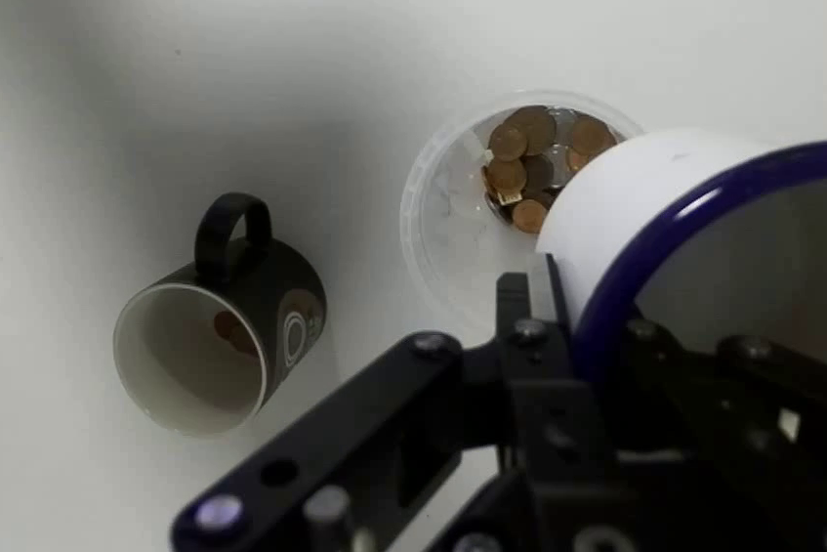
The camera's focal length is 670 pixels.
With the camera turning leftward, would whatever is at the centre of the current view leave the shot earlier or later than the cup?
A. later
B. earlier
Answer: B
Relative to the cup, is steering to the left a move away from or toward it?
A. toward
B. away from
Answer: A
